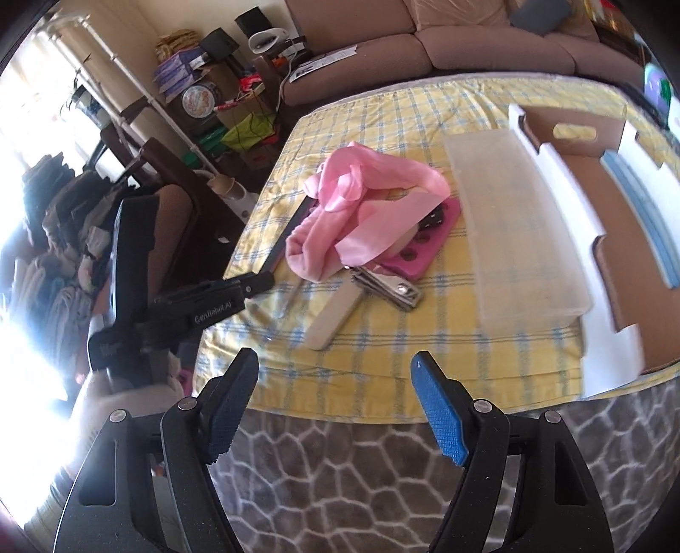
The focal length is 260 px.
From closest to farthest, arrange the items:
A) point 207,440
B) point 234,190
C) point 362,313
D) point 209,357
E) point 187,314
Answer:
point 207,440 < point 187,314 < point 362,313 < point 209,357 < point 234,190

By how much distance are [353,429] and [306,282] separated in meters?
0.136

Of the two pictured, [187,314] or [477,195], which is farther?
[477,195]

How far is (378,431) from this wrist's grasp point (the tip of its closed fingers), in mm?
72

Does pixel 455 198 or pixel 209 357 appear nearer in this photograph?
pixel 455 198

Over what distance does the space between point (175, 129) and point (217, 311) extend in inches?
44.71

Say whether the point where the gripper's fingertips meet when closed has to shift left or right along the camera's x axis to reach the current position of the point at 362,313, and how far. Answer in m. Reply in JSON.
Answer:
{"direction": "right", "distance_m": 0.021}

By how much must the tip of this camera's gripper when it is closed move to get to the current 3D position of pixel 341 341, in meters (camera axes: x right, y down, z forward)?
(0.004, 0.009, 0.068)

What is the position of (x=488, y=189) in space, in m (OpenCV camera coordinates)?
(0.145, -0.087, 0.203)

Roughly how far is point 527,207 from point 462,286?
0.331 ft

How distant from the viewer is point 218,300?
0.549ft

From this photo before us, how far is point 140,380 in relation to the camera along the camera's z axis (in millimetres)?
125

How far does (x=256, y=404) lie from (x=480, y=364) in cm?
17.5

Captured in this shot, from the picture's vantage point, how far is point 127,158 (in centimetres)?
70.1

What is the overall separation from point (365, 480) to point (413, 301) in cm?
13.1

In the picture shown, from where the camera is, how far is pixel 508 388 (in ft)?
0.418

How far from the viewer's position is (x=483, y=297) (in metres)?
0.165

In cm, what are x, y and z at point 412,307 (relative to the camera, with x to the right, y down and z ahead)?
(5.8, 1.8, 18.6)

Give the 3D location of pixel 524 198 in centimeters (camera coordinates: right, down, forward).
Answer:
(17.2, -7.6, 18.1)

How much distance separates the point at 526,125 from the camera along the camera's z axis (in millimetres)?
155

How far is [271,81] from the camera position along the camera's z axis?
0.841 m

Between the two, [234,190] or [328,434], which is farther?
[234,190]

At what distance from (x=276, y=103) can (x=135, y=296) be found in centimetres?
113.9

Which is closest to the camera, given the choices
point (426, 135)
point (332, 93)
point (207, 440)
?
point (207, 440)

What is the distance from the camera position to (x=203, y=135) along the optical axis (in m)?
1.363

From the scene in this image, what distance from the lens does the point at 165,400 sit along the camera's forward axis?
0.148 meters

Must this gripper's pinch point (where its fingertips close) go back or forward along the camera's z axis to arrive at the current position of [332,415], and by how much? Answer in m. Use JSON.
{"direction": "forward", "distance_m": 0.039}
